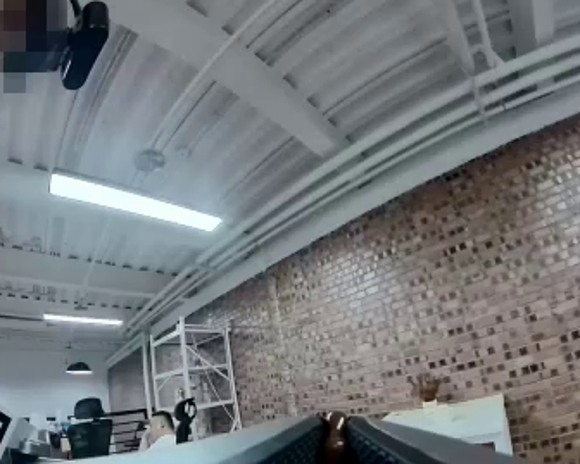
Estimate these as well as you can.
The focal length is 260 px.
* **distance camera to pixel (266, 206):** 2.29 m
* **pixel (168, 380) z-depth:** 2.96 m
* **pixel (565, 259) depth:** 1.05 m
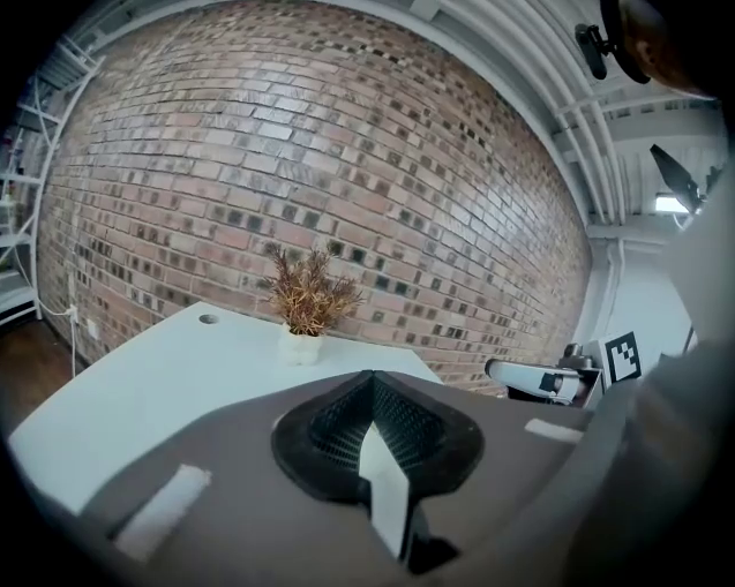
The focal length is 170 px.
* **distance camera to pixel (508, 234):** 0.72 m
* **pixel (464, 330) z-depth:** 0.77 m
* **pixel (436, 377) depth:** 0.53 m
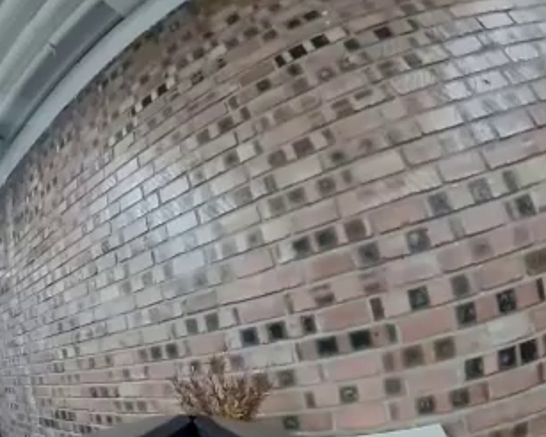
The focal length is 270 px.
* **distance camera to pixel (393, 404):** 0.52 m
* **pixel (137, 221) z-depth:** 0.83 m
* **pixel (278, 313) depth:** 0.64 m
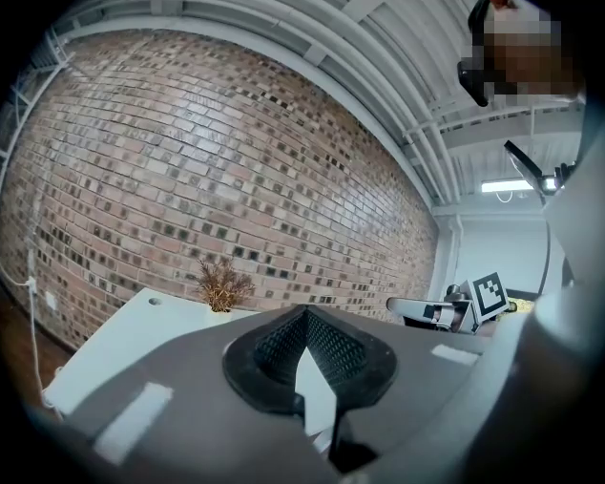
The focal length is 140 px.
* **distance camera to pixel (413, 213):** 1.57 m
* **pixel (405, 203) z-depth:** 1.43 m
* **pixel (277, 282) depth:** 0.76 m
